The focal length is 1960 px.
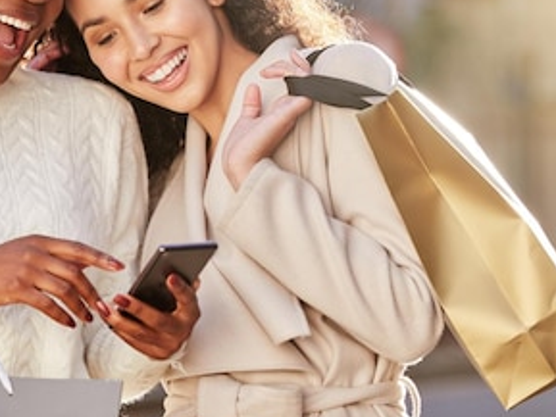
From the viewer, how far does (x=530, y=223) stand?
2818mm

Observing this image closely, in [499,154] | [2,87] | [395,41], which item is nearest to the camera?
[2,87]

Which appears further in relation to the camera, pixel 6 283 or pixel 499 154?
pixel 499 154

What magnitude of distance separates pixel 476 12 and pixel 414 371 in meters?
13.9

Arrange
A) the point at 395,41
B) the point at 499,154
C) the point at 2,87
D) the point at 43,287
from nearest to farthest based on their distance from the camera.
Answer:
the point at 43,287, the point at 2,87, the point at 395,41, the point at 499,154

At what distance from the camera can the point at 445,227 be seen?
9.28ft

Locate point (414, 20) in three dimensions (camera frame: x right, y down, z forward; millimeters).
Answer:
(1793, -2474, 25989)

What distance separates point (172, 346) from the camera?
2694mm

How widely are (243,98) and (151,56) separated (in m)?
0.16

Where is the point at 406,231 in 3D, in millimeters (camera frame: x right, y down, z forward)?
(187, 34, 2850)

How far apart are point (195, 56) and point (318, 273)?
431 mm

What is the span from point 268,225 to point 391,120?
0.24 m

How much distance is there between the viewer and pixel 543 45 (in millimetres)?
30153

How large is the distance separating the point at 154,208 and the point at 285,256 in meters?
0.41

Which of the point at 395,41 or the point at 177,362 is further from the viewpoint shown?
the point at 395,41

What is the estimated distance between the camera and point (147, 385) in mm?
2985

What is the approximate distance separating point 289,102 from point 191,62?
0.20 m

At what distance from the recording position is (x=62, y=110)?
302cm

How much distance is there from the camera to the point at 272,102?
298 cm

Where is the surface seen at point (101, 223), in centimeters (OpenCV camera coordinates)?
(-27, 2, 297)

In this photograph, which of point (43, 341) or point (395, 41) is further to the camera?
point (395, 41)

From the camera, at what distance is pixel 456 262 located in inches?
111

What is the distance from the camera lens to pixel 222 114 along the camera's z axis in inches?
122
